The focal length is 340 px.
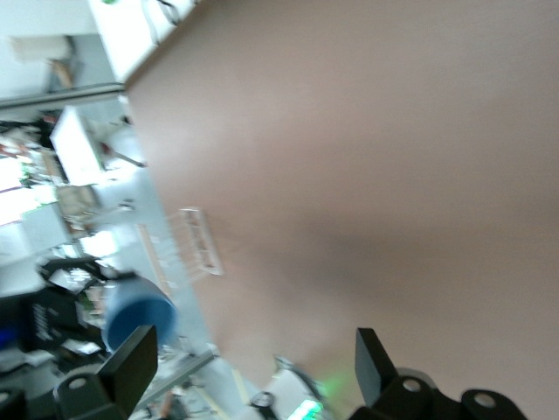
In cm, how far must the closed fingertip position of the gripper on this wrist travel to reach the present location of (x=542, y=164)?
33.9

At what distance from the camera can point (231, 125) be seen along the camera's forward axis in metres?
0.742

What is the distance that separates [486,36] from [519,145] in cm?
11.4

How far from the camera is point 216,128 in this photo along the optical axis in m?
0.796

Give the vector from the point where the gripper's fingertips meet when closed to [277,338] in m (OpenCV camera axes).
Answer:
(-0.002, 0.302, 0.801)

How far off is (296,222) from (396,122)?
311mm

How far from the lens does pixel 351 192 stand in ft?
1.793

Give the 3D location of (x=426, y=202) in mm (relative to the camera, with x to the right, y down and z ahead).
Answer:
(193, -12, 449)

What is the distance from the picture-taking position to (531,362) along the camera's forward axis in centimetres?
41.8

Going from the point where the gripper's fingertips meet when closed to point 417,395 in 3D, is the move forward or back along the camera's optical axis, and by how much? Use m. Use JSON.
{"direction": "back", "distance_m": 0.065}

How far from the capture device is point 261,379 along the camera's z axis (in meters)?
1.187

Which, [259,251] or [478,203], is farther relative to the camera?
[259,251]

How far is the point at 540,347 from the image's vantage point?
0.403 meters

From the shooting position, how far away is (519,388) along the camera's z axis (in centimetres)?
44.3

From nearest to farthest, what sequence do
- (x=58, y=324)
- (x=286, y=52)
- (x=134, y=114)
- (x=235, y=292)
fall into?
(x=58, y=324), (x=286, y=52), (x=235, y=292), (x=134, y=114)

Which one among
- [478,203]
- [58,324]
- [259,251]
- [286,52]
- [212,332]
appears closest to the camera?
[478,203]

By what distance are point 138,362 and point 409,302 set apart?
1.603 ft

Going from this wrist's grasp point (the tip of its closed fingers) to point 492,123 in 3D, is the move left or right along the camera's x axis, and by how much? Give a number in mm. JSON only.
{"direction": "right", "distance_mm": 235}

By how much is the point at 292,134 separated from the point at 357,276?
0.918ft

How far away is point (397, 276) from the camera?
0.535 metres

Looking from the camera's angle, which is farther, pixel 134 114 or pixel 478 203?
pixel 134 114

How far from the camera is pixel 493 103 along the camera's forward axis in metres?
0.348

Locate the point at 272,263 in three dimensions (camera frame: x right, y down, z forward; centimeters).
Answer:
(-2.4, 12.8, 82.9)

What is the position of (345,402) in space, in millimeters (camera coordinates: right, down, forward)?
(152, 456, 803)

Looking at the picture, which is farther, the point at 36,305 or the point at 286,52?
the point at 286,52

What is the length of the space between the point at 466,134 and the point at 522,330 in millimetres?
251

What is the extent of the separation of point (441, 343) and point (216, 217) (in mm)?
661
